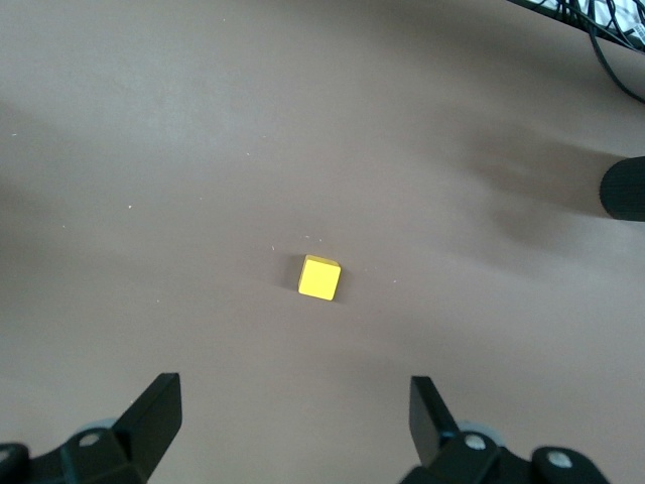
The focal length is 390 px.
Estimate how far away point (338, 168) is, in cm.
58.1
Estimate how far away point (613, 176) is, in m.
0.577
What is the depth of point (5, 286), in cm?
57.9
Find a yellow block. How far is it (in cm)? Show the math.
Position in the image: (320, 272)
Edges: (314, 296), (324, 258)
Size in the image = √((324 − 314)² + (296 − 258)²) = 39 px
Real size ≈ 5.5 cm
Depth = focal length × real size ÷ size in the image = 390 × 5.5 ÷ 39 = 55.0 cm
